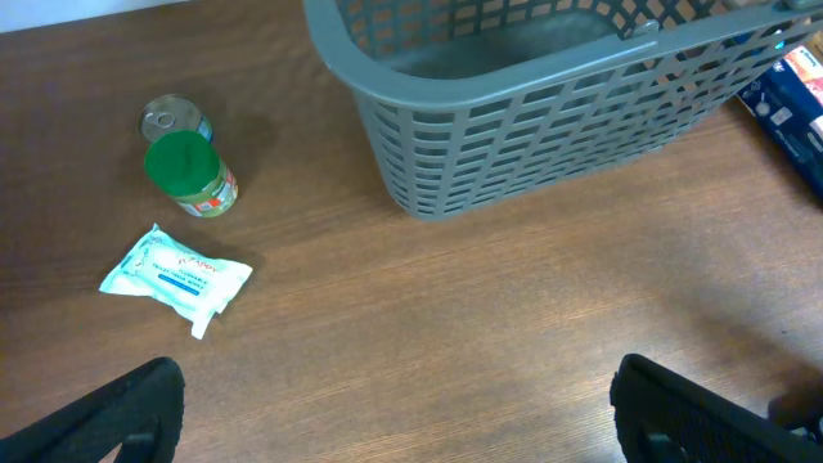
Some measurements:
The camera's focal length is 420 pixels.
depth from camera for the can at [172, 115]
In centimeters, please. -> Somewhere near 49.4 centimeters.
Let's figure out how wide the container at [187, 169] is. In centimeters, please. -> 6.2 centimeters wide.
